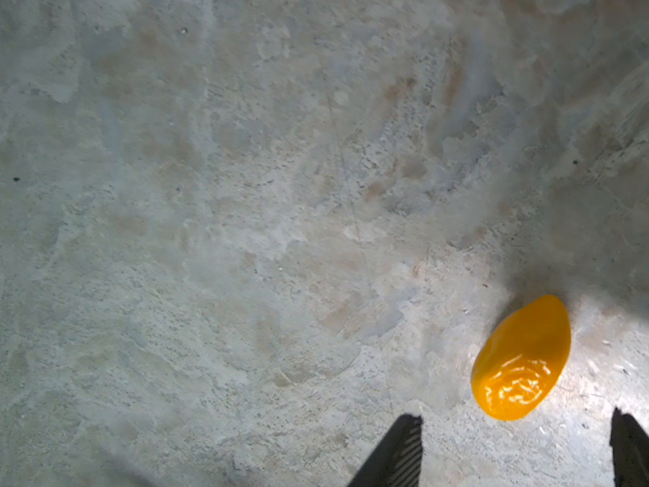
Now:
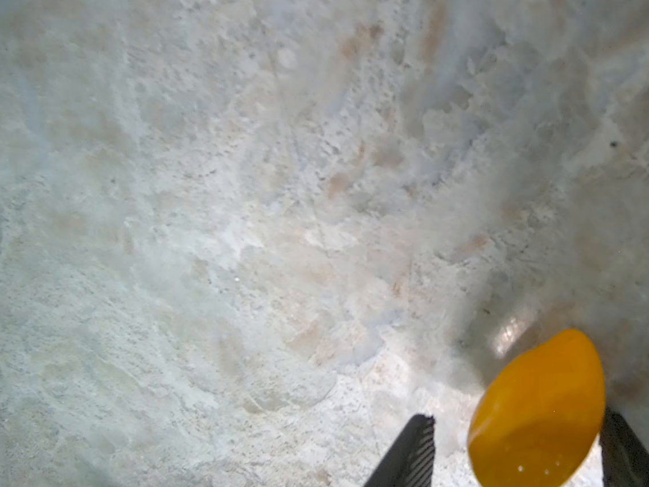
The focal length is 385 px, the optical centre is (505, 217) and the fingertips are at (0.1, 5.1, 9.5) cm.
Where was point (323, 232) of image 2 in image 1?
[358, 227]
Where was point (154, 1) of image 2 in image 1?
[237, 53]
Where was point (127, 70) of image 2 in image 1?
[205, 102]
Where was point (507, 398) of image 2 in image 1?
[498, 350]
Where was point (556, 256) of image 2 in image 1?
[536, 241]
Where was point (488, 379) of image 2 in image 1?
[484, 339]
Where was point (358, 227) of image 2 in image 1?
[388, 223]
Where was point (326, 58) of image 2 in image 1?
[372, 99]
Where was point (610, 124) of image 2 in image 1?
[573, 148]
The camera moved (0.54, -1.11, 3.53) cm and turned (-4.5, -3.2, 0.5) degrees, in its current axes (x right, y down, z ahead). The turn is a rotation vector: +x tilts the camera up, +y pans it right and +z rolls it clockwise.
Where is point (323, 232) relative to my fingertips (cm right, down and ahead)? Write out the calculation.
Match in image 1: (358, 227)
Lens distortion: small
Without the rotation = (358, 227) rotated by (4.5, 3.2, -0.5) degrees = (382, 198)
Parallax in x = 382 − 323 = 59 px
Pixels from centre = 382 − 505 = -123 px
Depth = (focal length × move right − pixels from centre × move ahead) ÷ parallax = (385 × 0.54 − (-123) × 3.53) ÷ 59 = (207.9 − (-434.19)) ÷ 59 = 642.09 ÷ 59 = 10.9 cm
Right of the camera = (x − centre x) × depth ÷ focal length = (323 − 505) × 10.9 ÷ 385 = -5.2 cm
Down from the camera = (y − centre y) × depth ÷ focal length = (232 − 217) × 10.9 ÷ 385 = 0.4 cm
Offset = (right, down, depth) − fingertips = (-5.2, 0.4, 10.9) − (0.1, 5.1, 9.5) = (-5.3, -4.7, 1.4) cm
Would the fingertips close on that exact spot? no
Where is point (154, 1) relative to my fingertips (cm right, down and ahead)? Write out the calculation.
Match in image 1: (237, 53)
Lens distortion: small
Without the rotation = (237, 53) rotated by (4.5, 3.2, -0.5) degrees = (257, 25)
Parallax in x = 257 − 154 = 103 px
Pixels from centre = 257 − 505 = -248 px
Depth = (focal length × move right − pixels from centre × move ahead) ÷ parallax = (385 × 0.54 − (-248) × 3.53) ÷ 103 = (207.9 − (-875.44)) ÷ 103 = 1083.34 ÷ 103 = 10.5 cm
Right of the camera ≈ -9.6 cm
Down from the camera ≈ -5.5 cm
Offset = (right, down, depth) − fingertips = (-9.6, -5.5, 10.5) − (0.1, 5.1, 9.5) = (-9.7, -10.6, 1.0) cm
Would the fingertips close on that exact spot? no
